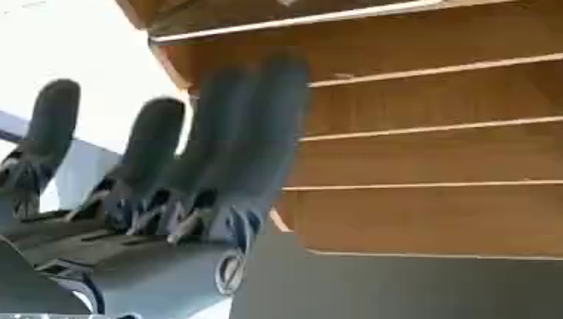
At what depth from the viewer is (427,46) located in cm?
17.0

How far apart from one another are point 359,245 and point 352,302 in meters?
0.105

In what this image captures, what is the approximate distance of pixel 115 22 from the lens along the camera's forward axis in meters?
0.345

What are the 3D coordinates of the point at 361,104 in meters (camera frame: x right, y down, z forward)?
(0.023, -0.017, 0.198)

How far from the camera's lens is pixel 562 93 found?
178mm

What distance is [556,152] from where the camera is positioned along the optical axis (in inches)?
7.79

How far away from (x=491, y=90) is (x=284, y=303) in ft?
0.649

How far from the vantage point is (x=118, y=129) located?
0.646 m

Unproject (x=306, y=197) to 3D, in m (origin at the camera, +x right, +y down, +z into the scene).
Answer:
(0.009, 0.014, 0.250)

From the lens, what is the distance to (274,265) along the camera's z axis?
362 mm

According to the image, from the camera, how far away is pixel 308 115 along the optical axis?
0.203 meters

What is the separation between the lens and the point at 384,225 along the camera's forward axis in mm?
240

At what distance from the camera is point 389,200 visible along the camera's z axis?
0.241m

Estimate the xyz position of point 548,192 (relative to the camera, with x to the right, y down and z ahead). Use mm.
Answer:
(85, 10, 223)
